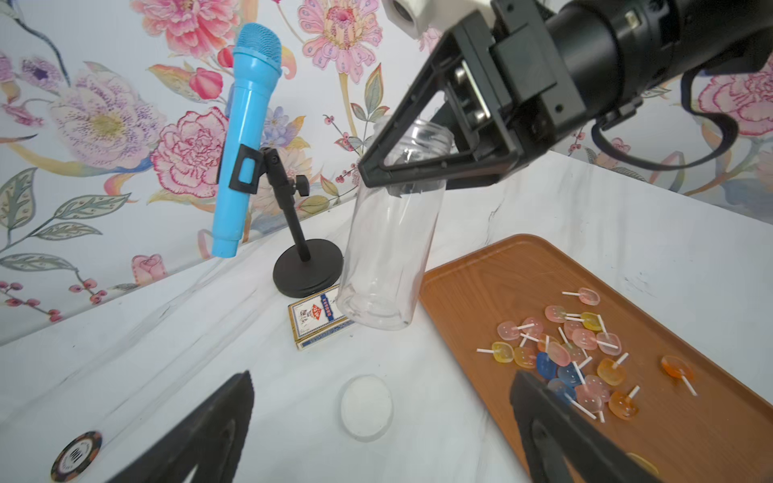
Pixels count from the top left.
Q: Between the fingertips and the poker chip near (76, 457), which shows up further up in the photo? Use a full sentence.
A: The fingertips are further up in the photo.
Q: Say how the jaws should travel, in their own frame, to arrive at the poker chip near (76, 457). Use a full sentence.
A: Measured from the fingertips in the tool frame, the poker chip near (76, 457) lies 31.6 cm left, 22.9 cm down and 9.0 cm forward.
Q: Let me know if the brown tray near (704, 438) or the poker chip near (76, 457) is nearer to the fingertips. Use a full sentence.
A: Looking at the brown tray and the poker chip near (76, 457), the one closer to the robot's fingers is the brown tray.
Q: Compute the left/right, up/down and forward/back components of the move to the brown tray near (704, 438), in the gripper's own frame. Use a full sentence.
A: In the gripper's own frame, the offset from the fingertips to the brown tray near (704, 438) is 27.9 cm right, 16.5 cm down and 7.2 cm forward.
